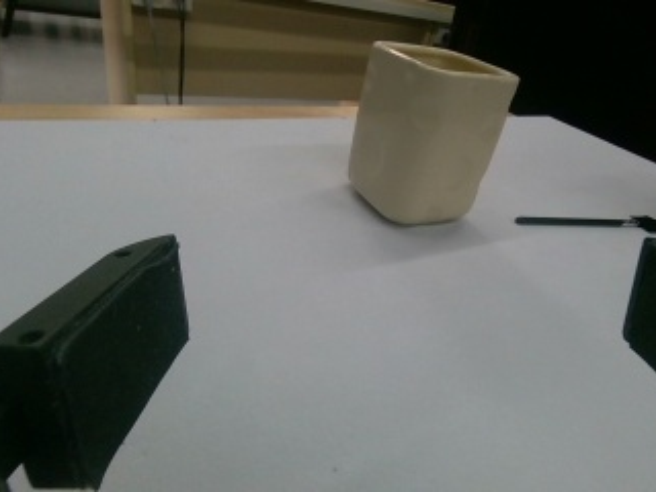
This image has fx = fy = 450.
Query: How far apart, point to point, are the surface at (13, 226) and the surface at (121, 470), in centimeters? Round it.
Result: 17
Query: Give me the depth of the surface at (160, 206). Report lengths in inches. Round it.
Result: 12
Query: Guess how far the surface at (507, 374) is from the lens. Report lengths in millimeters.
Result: 214
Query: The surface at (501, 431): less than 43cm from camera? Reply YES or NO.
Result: YES.
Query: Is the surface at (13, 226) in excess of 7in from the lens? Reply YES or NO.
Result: YES.
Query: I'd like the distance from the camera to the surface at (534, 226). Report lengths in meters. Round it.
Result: 0.36
